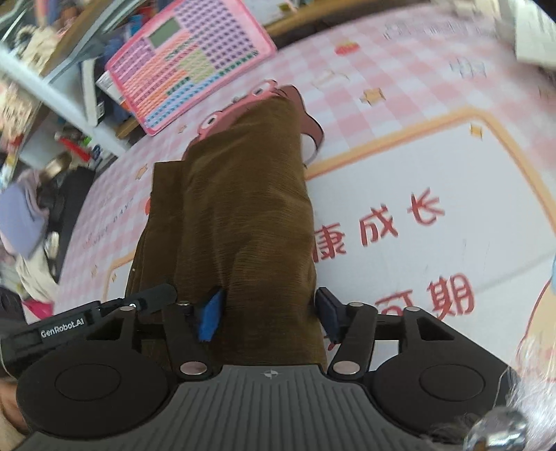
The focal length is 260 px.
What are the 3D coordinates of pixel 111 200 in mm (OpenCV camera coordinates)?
(-335, -66, 477)

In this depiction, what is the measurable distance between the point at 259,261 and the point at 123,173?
1.679ft

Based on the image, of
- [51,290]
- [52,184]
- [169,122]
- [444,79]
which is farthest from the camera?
[52,184]

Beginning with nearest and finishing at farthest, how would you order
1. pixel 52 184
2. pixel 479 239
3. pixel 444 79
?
1. pixel 479 239
2. pixel 444 79
3. pixel 52 184

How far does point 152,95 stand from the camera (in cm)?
44.0

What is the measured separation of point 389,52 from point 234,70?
277 mm

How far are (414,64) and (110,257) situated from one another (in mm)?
503

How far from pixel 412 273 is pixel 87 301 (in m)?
0.463

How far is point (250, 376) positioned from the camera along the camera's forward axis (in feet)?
0.181

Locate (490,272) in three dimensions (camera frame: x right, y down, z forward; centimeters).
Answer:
(13.5, 2.5, 11.4)

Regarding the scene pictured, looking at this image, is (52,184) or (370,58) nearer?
(370,58)

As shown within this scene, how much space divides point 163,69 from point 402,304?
1.761 feet

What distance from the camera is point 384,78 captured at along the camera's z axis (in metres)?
0.229

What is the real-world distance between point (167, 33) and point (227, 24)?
0.398ft

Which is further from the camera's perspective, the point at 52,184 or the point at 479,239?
the point at 52,184

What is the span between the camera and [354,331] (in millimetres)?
75

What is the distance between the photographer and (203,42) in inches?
14.76

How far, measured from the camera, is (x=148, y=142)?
0.499m

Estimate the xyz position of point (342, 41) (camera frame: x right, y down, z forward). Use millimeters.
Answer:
(112, -290, 306)

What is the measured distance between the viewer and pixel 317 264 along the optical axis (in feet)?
0.596

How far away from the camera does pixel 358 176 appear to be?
0.640 feet

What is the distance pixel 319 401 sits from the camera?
0.047 m
